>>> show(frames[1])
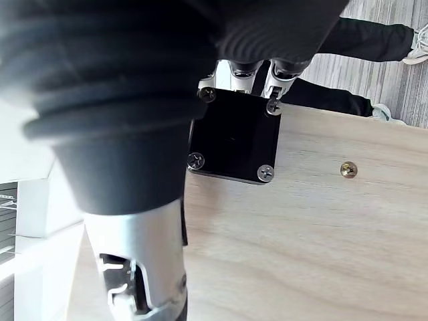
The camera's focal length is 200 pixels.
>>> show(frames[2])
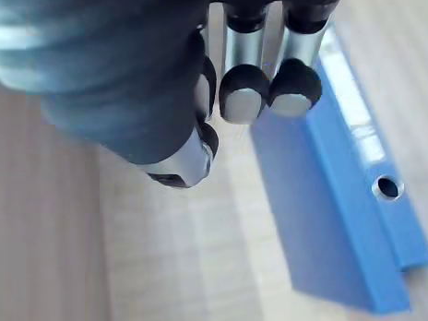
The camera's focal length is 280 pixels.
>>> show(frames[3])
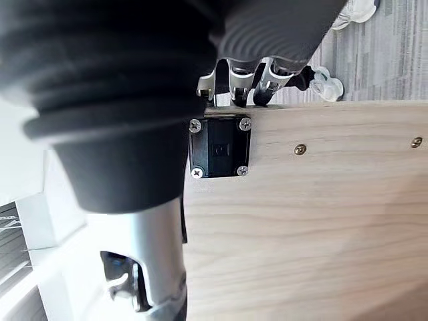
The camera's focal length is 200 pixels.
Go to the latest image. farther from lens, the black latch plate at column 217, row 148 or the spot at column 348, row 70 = spot at column 348, row 70
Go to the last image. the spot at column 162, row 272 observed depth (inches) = 2.6
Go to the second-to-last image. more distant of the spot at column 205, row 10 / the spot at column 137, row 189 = spot at column 137, row 189
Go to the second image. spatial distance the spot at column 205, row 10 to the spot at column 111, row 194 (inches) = 17.8
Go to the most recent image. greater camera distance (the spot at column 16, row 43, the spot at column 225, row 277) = spot at column 225, row 277
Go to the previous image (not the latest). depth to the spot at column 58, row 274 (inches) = 12.1
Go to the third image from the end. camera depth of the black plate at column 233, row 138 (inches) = 4.2
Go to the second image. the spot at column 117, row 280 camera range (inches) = 17.1
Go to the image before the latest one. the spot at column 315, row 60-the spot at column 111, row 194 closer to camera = spot at column 315, row 60
